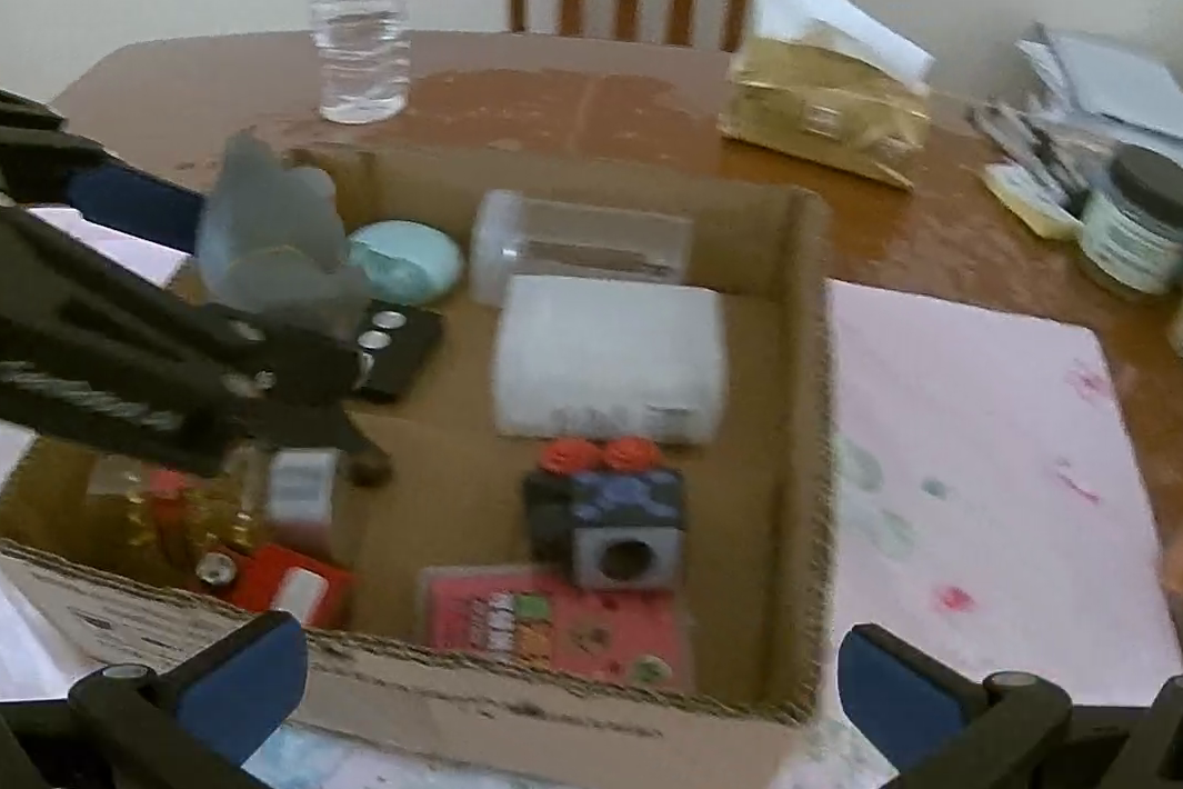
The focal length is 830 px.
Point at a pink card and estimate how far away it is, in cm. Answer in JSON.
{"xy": [560, 617], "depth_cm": 25.7}
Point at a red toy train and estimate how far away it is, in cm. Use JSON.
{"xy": [277, 578], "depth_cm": 22.3}
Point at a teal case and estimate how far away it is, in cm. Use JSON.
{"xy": [404, 261], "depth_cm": 36.0}
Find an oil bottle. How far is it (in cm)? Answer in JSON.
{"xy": [182, 506], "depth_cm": 24.4}
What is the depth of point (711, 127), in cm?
52.9
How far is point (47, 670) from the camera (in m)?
0.255
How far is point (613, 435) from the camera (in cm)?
30.4
